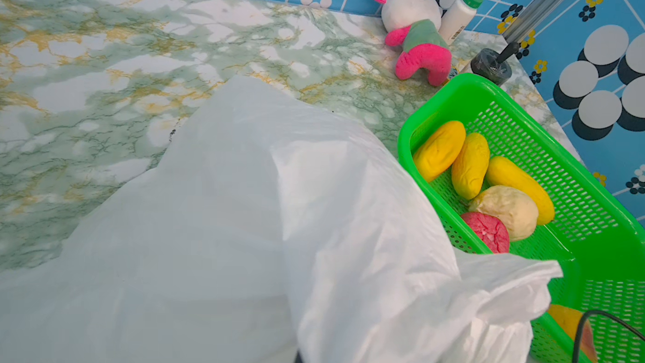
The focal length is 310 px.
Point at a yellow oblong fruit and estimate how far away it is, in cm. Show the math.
Location: (470, 165)
Endpoints: (455, 160), (486, 170)
Span in the image = √((486 - 455)² + (170 - 160)²) = 33 px
Physical span ≈ 4.5 cm
Depth = focal length × physical span / span in the image = 310 × 4.5 / 33 = 42.3 cm
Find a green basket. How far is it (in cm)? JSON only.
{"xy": [602, 248], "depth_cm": 47.1}
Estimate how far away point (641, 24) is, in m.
0.610
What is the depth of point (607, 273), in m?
0.456
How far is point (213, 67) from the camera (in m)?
0.439
